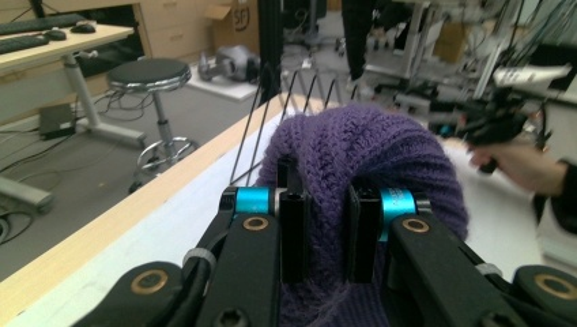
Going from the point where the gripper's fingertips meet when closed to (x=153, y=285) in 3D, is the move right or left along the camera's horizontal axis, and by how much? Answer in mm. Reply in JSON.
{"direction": "left", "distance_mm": 35}

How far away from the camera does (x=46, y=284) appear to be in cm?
35.4

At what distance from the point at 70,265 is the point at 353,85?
233.3 centimetres

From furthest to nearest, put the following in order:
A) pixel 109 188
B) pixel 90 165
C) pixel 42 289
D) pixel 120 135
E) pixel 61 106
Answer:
pixel 61 106 > pixel 120 135 > pixel 90 165 > pixel 109 188 > pixel 42 289

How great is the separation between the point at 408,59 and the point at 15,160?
2938mm

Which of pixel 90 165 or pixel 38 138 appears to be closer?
pixel 90 165

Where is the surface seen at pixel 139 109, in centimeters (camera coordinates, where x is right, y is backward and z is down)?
(-108.1, -214.5, -38.1)

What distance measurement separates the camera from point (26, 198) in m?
1.277

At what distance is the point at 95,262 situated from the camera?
36.3 cm

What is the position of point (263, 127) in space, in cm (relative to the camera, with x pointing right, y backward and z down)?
(-5.2, -64.2, -7.5)

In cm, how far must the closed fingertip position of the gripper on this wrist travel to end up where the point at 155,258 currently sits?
33.2

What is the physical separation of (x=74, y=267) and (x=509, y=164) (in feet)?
2.029

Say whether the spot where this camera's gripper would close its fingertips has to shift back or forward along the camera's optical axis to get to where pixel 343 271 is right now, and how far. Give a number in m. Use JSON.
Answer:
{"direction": "back", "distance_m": 0.027}

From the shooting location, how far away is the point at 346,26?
2181mm

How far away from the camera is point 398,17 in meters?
2.283

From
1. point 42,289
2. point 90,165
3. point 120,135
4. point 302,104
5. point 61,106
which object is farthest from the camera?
point 61,106

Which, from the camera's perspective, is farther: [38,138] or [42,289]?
[38,138]

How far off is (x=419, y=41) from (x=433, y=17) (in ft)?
0.675

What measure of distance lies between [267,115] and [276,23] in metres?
0.857

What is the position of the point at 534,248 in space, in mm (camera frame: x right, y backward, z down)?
(332, -394, 117)

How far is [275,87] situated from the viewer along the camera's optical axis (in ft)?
5.111

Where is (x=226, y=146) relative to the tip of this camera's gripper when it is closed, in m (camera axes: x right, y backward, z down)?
(-0.137, -0.500, -0.039)

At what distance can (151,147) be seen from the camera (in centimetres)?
149.8

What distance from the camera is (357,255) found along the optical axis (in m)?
0.080

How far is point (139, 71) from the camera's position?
115.1 cm

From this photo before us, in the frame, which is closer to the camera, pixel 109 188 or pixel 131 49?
pixel 109 188

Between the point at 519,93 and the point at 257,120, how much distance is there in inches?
19.61
